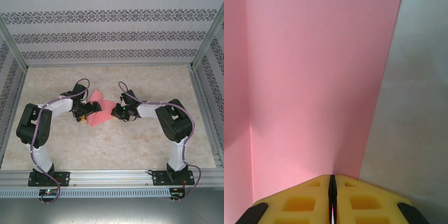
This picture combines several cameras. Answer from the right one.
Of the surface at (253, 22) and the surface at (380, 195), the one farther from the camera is the surface at (253, 22).
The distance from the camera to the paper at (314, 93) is 9 cm.
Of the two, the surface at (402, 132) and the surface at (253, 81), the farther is the surface at (253, 81).
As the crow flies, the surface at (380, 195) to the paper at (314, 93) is 5 cm.
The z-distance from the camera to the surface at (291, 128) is 11 cm.
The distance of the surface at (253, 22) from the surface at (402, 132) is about 10 cm.
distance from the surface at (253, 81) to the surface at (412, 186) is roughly 11 cm
